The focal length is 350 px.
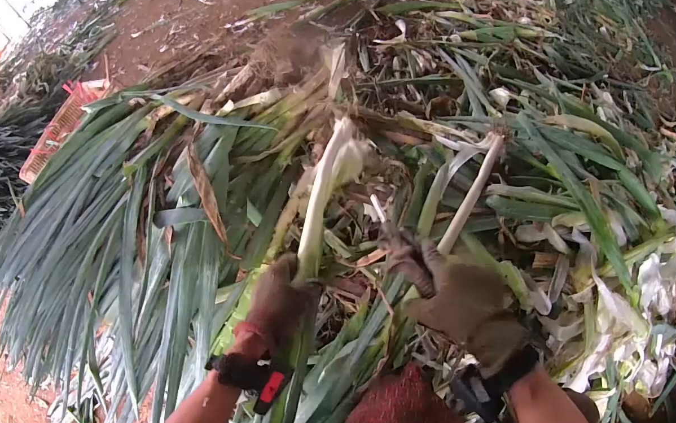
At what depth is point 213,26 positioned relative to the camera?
1727 millimetres

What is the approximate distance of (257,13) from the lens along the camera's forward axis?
1677 millimetres

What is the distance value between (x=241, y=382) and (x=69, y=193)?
609mm

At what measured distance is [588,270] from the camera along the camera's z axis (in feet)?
1.51

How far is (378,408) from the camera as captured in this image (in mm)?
350

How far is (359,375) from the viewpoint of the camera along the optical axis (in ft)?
1.56

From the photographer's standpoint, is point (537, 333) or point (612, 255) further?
point (537, 333)

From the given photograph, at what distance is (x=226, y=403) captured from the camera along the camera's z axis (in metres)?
0.33

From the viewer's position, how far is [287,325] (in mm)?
390

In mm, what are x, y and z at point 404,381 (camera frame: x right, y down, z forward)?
(83, 198, 372)

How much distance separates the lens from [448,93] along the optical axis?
3.483 ft

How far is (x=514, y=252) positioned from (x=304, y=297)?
36.8 centimetres

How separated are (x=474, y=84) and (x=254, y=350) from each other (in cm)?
99.8

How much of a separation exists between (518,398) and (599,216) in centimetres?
32.1

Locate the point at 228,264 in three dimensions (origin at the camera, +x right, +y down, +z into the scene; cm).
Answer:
(-19.5, 9.3, 60.0)

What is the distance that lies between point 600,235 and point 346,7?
150.6 centimetres

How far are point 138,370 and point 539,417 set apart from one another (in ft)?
2.05

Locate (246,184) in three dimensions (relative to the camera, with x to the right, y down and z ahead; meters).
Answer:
(-0.176, -0.053, 0.659)

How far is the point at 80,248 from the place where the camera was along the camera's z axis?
0.53 m
